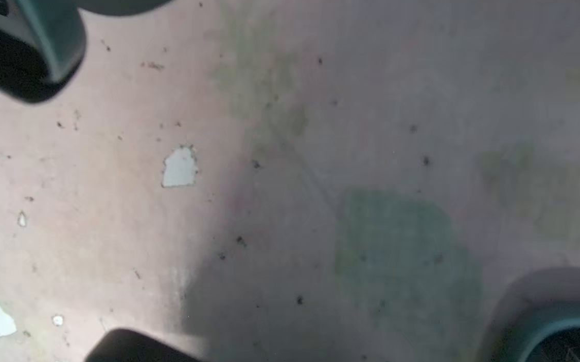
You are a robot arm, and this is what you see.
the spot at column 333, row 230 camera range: 9.3 centimetres
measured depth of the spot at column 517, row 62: 8.1 centimetres
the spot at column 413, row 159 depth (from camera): 8.7 centimetres
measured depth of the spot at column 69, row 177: 9.8 centimetres
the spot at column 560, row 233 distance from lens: 8.7 centimetres
